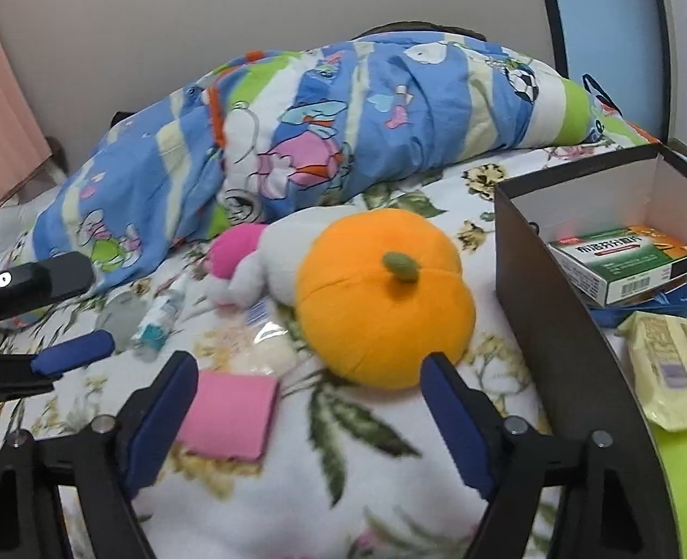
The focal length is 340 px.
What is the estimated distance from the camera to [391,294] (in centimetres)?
20.9

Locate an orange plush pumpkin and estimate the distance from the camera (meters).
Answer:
(379, 293), 0.208 meters

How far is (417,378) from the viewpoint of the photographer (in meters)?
0.22

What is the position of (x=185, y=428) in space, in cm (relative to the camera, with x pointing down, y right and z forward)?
(13.4, -13.7, 25.2)

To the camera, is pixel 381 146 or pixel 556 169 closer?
pixel 556 169

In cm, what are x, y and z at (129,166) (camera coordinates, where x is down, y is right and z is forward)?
(-21.5, -40.3, 51.5)

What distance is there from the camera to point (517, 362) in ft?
0.75

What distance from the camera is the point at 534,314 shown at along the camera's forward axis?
19.6 cm

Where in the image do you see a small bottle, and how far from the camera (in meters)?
(159,318), 0.369 meters

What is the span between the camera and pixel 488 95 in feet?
1.24

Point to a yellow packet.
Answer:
[685, 375]

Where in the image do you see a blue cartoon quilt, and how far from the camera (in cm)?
(309, 140), 41.2 cm

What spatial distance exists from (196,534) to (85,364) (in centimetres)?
15.8

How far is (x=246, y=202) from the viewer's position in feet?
1.46

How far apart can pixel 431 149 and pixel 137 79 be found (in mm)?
1191

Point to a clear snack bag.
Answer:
(263,347)

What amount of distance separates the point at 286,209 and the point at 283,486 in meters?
0.34

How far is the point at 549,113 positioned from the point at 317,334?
0.45 metres

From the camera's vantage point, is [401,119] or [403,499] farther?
[401,119]

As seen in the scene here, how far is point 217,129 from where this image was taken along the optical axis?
0.46m

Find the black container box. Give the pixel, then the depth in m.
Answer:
[543,293], 0.173 m

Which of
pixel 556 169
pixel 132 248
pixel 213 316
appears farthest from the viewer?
pixel 132 248

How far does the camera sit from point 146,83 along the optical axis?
3.103 ft
